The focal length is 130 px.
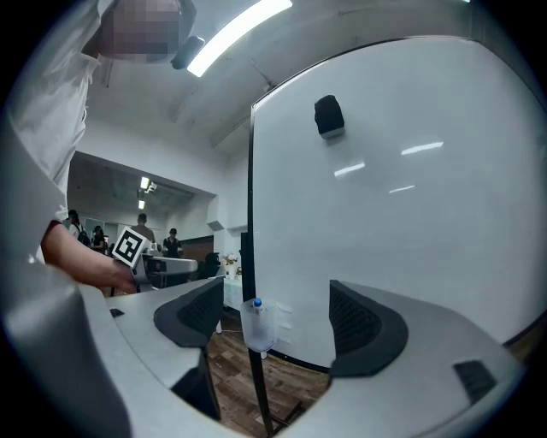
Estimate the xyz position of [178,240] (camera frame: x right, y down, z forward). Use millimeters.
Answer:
(-2509, 597, 2902)

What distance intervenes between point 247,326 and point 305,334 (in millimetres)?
125

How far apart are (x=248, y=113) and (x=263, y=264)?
2554mm

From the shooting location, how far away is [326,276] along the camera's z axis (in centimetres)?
20.7

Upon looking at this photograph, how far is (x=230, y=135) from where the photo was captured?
7.146 feet

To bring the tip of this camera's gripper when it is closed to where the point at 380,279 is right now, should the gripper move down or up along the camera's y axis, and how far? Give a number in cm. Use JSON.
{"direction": "down", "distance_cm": 4.1}

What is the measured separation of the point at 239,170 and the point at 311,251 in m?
2.50

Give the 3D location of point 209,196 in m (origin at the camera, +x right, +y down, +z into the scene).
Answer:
(-1.299, -0.435, 2.431)

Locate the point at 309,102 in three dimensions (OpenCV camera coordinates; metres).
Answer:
(0.101, -0.329, 0.289)

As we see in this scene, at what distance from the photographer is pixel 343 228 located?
0.20 m

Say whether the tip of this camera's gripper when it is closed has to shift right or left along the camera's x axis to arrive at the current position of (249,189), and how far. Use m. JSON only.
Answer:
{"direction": "left", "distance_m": 0.067}

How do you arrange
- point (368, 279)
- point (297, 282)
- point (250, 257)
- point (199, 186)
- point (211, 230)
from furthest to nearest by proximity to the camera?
point (211, 230) > point (199, 186) > point (250, 257) > point (297, 282) > point (368, 279)

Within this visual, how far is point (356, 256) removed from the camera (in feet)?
0.60

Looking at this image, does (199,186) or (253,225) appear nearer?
(253,225)

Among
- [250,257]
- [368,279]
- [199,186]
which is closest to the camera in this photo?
[368,279]

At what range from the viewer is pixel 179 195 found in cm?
416.6

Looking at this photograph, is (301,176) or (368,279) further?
(301,176)

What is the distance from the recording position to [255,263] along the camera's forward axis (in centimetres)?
31.2

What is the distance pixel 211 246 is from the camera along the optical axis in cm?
273.2

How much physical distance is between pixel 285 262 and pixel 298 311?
106mm

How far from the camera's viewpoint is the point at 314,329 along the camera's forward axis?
0.20m

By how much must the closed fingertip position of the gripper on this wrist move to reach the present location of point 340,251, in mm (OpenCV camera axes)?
(119, 4, 95)

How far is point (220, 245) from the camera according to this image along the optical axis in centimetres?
230.9

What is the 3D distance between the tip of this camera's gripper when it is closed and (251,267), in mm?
227

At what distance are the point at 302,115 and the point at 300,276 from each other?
40.3 cm

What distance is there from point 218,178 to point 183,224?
2.75 m

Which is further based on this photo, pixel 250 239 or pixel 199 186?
pixel 199 186
